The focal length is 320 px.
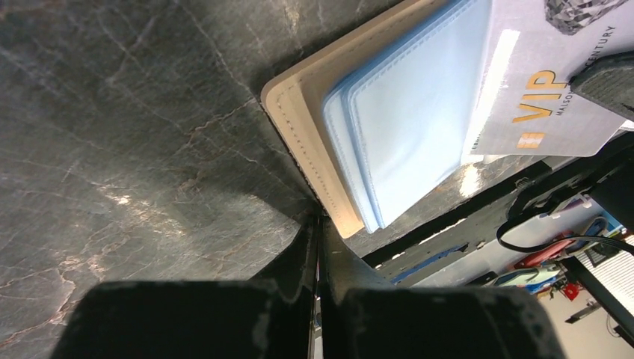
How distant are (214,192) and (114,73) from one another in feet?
0.159

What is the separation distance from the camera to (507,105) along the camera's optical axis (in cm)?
11.9

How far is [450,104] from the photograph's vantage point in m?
0.111

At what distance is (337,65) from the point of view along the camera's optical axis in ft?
0.271

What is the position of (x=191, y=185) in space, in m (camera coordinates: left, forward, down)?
(0.041, 0.100, 0.001)

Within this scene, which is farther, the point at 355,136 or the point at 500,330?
the point at 355,136

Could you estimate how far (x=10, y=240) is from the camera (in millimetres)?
87

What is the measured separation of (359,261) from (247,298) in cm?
6.2

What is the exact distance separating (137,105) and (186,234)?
2.29 inches

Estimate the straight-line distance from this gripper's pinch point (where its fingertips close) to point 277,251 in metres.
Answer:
0.028

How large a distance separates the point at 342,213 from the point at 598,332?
434.0 centimetres

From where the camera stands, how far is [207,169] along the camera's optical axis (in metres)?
0.097

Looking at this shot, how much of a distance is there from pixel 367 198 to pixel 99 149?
0.285ft

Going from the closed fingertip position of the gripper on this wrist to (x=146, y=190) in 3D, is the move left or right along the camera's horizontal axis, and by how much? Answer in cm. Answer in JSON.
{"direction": "left", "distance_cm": 4.9}

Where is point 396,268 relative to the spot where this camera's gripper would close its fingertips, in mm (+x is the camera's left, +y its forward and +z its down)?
(-65, 126, 56)

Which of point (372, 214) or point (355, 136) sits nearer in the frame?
point (355, 136)

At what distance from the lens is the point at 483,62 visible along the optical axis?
0.104m

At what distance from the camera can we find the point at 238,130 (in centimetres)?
9.1

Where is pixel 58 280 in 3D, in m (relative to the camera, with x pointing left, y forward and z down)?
(0.088, 0.107, 0.033)

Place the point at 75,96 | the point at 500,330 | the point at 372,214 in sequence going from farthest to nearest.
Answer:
1. the point at 372,214
2. the point at 75,96
3. the point at 500,330

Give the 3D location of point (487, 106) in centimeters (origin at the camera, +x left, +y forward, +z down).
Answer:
(-6.2, 12.2, -2.8)

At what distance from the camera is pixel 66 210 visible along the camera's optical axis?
87 millimetres

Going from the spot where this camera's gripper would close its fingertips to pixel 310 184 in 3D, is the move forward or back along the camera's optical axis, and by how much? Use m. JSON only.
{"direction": "back", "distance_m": 0.035}

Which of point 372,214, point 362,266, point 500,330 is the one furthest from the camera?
point 372,214

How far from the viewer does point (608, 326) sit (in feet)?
10.305

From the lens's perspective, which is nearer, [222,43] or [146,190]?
[222,43]

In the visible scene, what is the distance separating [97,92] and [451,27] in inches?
3.43
